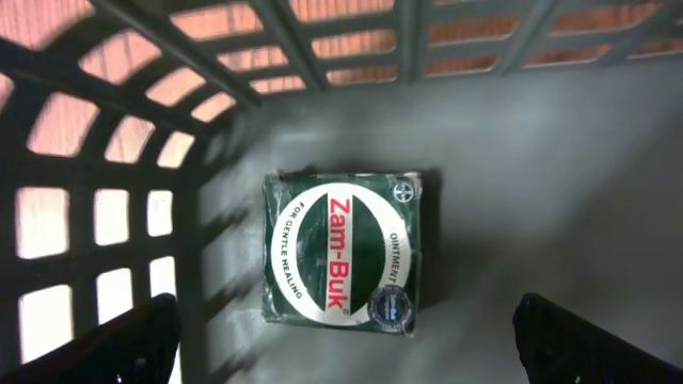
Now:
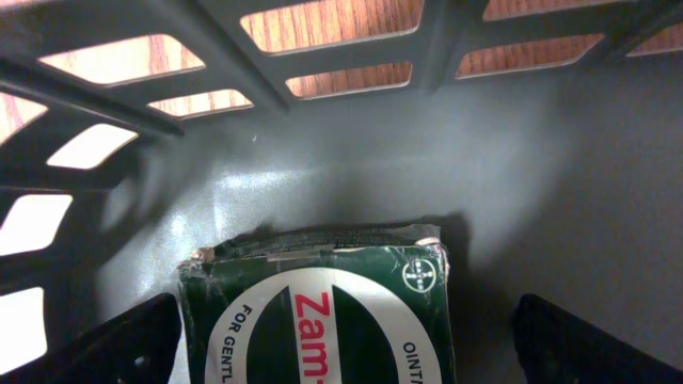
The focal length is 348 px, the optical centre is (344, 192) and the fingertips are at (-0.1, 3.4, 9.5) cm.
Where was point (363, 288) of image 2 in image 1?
[370, 198]
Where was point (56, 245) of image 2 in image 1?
[181, 168]
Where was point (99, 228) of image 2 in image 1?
[203, 162]
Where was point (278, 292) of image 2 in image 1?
[320, 196]
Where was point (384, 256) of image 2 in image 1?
[384, 180]
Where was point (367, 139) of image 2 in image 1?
[372, 114]
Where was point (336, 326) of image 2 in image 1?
[352, 219]
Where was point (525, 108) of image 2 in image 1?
[471, 98]
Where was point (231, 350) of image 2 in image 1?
[288, 229]
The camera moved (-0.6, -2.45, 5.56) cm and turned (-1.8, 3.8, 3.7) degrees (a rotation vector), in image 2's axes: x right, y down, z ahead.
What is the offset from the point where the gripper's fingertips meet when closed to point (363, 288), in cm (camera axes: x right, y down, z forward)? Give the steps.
Match in image 1: (370, 198)
Lens distortion: small
With the camera's turn undone = (370, 198) rotated by (1.8, -3.8, -3.7) degrees = (347, 186)
Shift in y = 186 − 288 = -102 px
Pixels from centre = 186 − 192 = -6 px
Depth = (focal length × move down − pixels from centre × move ahead) / shift = (348 × (-2.45) − (-6) × 5.56) / (-102) = (-852.6 − (-33.36)) / (-102) = -819.24 / (-102) = 8.0 cm
Right of the camera = (x − centre x) × depth / focal length = (363 − 344) × 8.0 / 348 = 0.4 cm
Down from the camera = (y − centre y) × depth / focal length = (288 − 192) × 8.0 / 348 = 2.2 cm
From the fingertips = (right, down, depth) − fingertips = (0.4, 2.2, 8.0) − (-0.1, 3.4, 9.5) = (0.5, -1.2, -1.5) cm
Between the fingers? maybe
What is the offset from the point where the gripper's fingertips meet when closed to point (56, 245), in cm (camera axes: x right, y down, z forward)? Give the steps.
Match in image 1: (181, 168)
Lens distortion: small
With the camera's turn undone = (181, 168) rotated by (1.8, -3.8, -3.7) degrees = (150, 168)
Shift in x = 150 − 56 = 94 px
Pixels from centre = 150 − 344 = -194 px
Depth = (focal length × move right − pixels from centre × move ahead) / shift = (348 × (-0.6) − (-194) × 5.56) / 94 = (-208.8 − (-1078.64)) / 94 = 869.84 / 94 = 9.3 cm
Right of the camera = (x − centre x) × depth / focal length = (56 − 344) × 9.3 / 348 = -7.7 cm
Down from the camera = (y − centre y) × depth / focal length = (245 − 192) × 9.3 / 348 = 1.4 cm
From the fingertips = (right, down, depth) − fingertips = (-7.7, 1.4, 9.3) − (-0.1, 3.4, 9.5) = (-7.6, -2.0, -0.2) cm
Between the fingers? no
